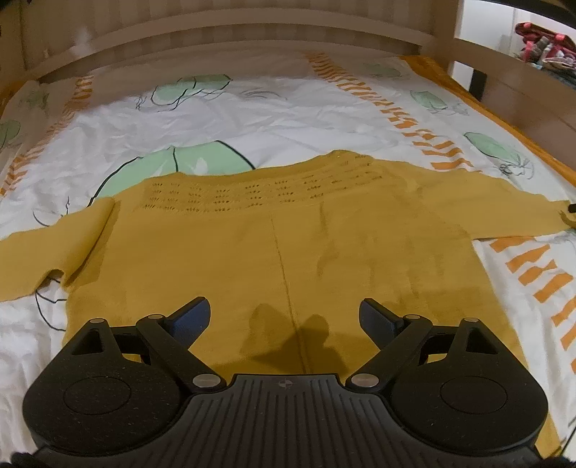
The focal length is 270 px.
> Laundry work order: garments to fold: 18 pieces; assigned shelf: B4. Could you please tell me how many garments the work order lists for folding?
The work order lists 18 pieces for folding.
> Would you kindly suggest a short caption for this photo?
Yellow garment spread out on a bed
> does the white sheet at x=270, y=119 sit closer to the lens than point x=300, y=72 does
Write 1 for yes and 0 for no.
1
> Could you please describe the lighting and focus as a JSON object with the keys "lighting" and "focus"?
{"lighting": "bright", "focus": "sharp"}
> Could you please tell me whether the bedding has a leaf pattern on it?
Yes, it does.
